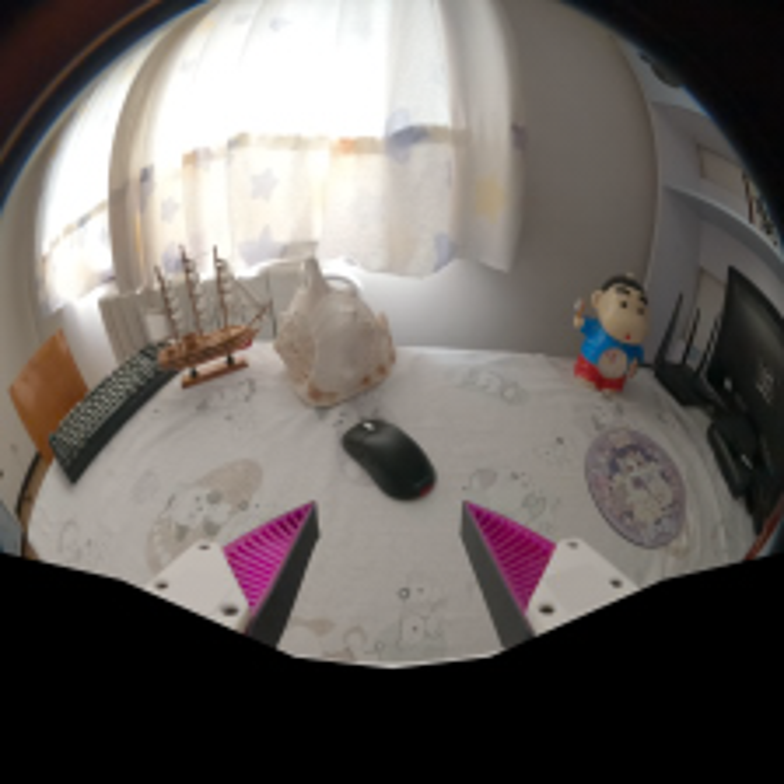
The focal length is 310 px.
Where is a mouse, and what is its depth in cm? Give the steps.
Pixel: (390, 456)
Opposite edges: (373, 475), (412, 440)
Apparent span = √((412 - 373)² + (475 - 440)²) = 52 px
Physical span ≈ 6.1 cm
Distance = focal length × physical span / apparent span = 310 × 6.1 / 52 = 36.4 cm
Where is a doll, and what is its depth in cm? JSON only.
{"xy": [610, 351], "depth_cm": 44.5}
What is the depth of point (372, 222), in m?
0.568
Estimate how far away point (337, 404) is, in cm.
43.9
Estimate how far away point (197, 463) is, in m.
0.328
